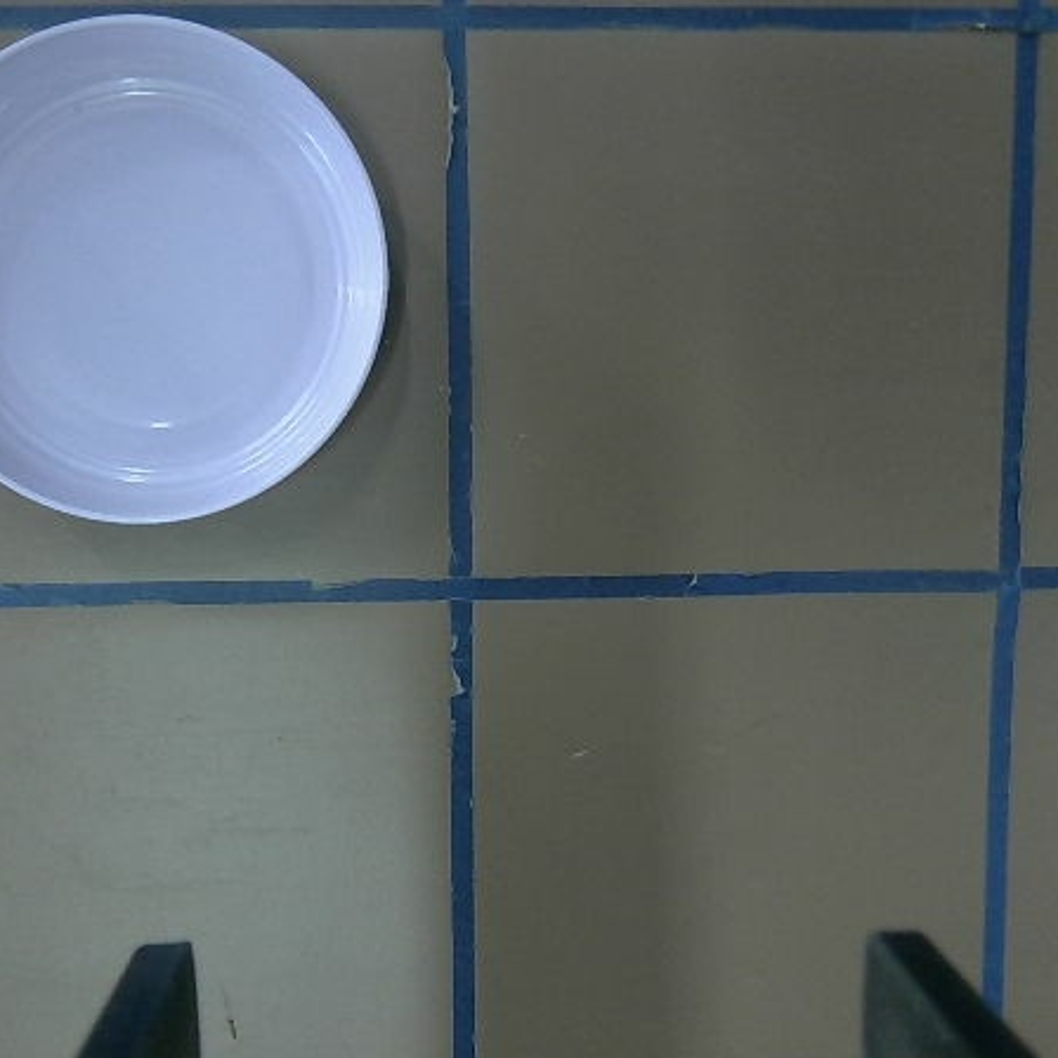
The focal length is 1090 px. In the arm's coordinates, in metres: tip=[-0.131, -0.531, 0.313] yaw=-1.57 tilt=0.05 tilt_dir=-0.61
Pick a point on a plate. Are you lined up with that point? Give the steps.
Plate: at (135, 272)
Spot straight below the gripper: (448, 651)
Offset right in the image ≈ -0.131 m
Offset up in the image ≈ 0.164 m
Image right, in the arm's axes = (cos(yaw), sin(yaw)) = (cos(-1.57), sin(-1.57)) = (0.001, -1.000)
Image up, in the arm's axes = (-sin(yaw), cos(yaw)) = (1.000, 0.001)
Move = offset right × image right + offset up × image up = -0.131 × (0.001, -1.000) + 0.164 × (1.000, 0.001) = (0.164, 0.131) m
Target = tip + move = (-0.131, -0.531) + (0.164, 0.131) = (0.033, -0.400) m
Length of the move = √(0.164² + 0.131²) = 0.210 m
Lined up (within 0.02 m)? 0.210 ≥ 0.02, so no
